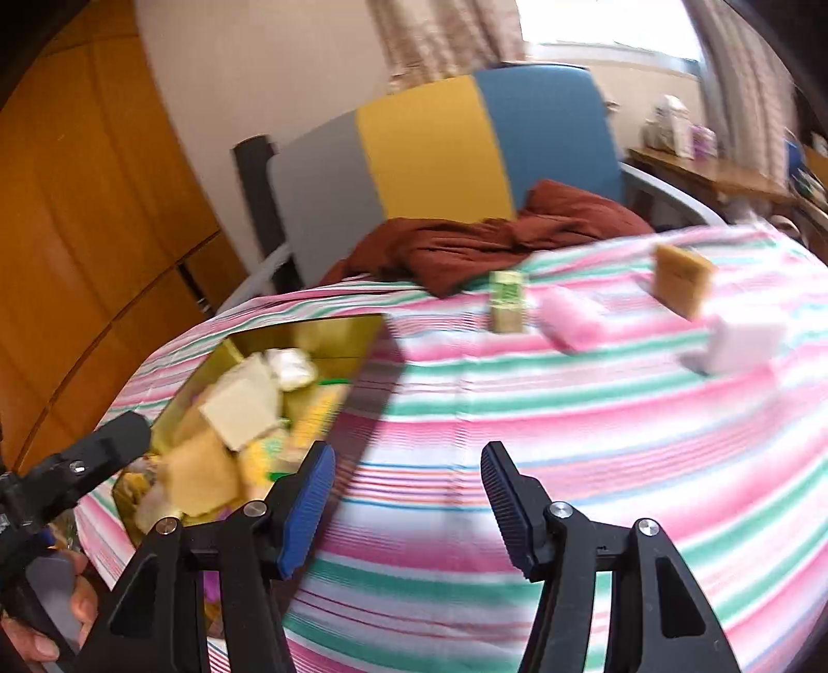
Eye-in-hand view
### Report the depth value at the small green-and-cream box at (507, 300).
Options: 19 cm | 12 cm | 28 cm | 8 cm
28 cm

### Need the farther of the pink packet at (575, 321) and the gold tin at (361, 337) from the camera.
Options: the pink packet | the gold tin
the gold tin

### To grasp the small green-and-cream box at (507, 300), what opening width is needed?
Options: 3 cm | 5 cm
3 cm

